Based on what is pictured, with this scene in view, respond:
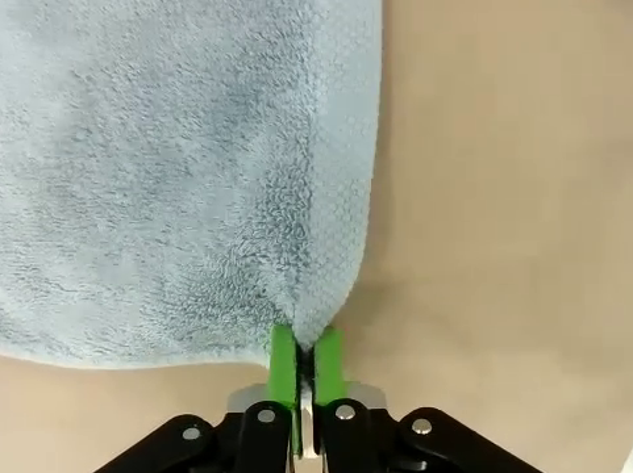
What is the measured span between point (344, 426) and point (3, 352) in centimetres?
16.4

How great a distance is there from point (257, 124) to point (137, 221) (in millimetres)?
52

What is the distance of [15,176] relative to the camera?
14.4 centimetres

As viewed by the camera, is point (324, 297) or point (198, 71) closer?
point (198, 71)

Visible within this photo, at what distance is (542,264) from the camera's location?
151 millimetres

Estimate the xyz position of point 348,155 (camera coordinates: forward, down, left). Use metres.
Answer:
(0.137, -0.023, -0.009)

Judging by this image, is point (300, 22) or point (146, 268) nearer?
point (300, 22)

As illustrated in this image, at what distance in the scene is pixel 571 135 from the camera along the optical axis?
0.133 meters

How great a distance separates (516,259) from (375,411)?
0.075 meters

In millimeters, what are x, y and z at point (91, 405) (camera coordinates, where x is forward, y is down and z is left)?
(184, 75, 98)

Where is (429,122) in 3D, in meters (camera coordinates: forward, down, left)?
(0.134, -0.033, -0.033)

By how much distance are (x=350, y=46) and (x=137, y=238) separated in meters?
0.091

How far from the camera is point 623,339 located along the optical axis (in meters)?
0.163

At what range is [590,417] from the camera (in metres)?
0.180

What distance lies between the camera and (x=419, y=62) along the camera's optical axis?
127 mm

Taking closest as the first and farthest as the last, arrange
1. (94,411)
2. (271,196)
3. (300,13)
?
(300,13) → (271,196) → (94,411)

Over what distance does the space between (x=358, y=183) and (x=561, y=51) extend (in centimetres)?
7.5

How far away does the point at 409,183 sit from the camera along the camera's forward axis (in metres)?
0.142

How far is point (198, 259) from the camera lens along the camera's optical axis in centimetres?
15.4

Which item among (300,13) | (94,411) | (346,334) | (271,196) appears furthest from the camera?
(94,411)

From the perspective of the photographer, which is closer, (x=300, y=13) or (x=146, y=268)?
(x=300, y=13)

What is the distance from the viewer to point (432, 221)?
146 mm

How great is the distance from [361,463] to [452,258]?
82mm
